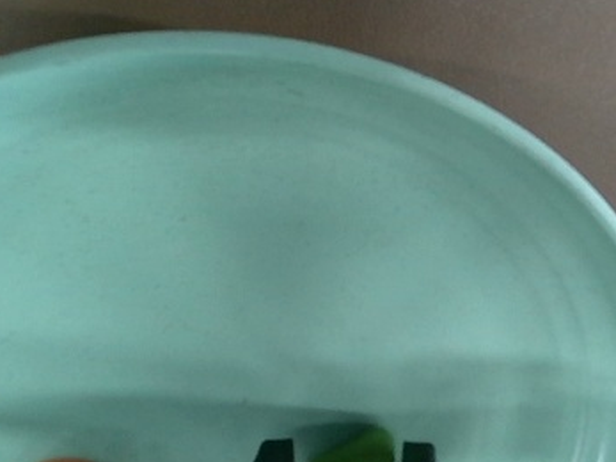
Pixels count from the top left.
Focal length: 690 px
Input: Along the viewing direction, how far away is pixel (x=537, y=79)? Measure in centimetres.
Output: 13.8 centimetres
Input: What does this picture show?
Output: A close view of a pale blue-green plate on a brown surface, with a green object between dark gripper tips at the bottom edge.
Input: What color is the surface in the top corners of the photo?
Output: Brown
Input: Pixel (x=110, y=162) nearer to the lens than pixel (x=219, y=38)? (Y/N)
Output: N
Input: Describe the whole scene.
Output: A pale blue-green plate fills most of the view, resting on a brown surface. At the bottom edge, a green object sits between two dark gripper tips, and a bit of something orange shows near the lower left. The rest of the plate is empty.
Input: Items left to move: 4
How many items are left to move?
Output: 4 items
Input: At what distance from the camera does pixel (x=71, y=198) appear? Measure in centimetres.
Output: 14.1 centimetres
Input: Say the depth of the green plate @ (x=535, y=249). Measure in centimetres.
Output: 14.2 centimetres
